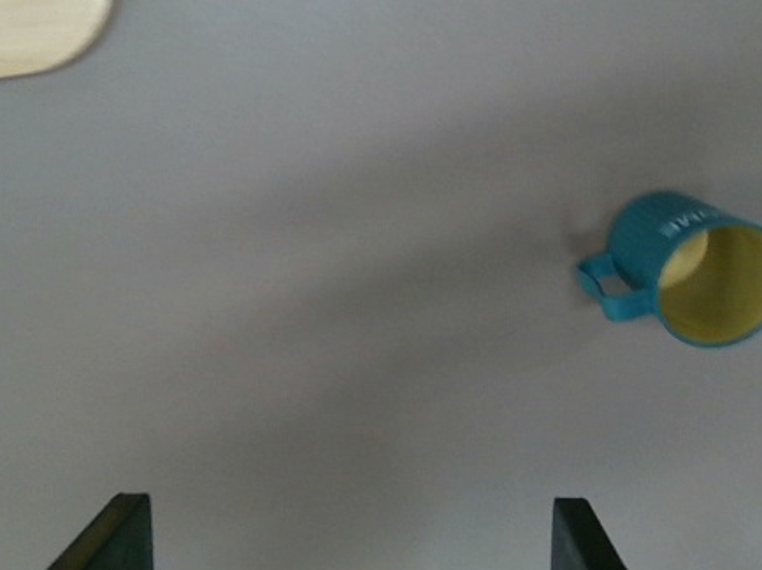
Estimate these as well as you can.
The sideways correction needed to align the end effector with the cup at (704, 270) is 0.23m right.
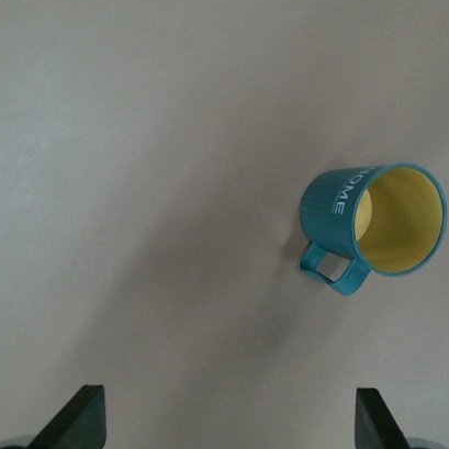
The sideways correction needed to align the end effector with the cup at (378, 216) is 0.12m right.
